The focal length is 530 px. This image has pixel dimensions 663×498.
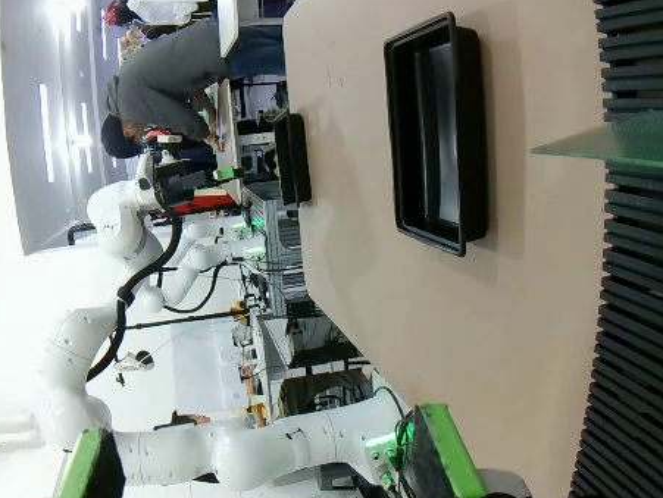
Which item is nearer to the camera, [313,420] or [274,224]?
[313,420]

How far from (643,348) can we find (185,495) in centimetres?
401.0

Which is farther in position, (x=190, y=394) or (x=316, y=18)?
(x=190, y=394)

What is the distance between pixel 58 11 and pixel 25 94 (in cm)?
156.6

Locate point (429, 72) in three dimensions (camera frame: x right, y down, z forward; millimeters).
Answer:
(93, -165, 476)

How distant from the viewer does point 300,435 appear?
979 mm

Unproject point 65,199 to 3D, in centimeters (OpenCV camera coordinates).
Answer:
(-272.0, -55.2, 500.3)

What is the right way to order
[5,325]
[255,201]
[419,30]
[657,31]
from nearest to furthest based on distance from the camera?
[657,31] → [419,30] → [255,201] → [5,325]

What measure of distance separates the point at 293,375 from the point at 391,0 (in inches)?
100.36

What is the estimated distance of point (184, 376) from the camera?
265.2 cm

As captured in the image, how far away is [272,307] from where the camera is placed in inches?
111.60

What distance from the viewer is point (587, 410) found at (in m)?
0.28

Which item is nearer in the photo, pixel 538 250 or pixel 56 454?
pixel 538 250

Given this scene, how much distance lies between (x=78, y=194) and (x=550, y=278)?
598.8 centimetres

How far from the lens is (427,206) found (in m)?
0.52

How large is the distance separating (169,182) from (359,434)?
0.64 metres

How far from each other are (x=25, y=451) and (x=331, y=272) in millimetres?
4241

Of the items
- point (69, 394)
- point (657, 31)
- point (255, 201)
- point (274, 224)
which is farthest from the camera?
point (255, 201)

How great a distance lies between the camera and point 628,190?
0.25 meters

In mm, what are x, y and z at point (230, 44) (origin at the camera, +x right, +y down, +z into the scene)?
(-393, -824, 2008)

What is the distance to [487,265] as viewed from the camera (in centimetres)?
42.8

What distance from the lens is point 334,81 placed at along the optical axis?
761mm

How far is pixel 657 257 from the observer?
0.745 ft
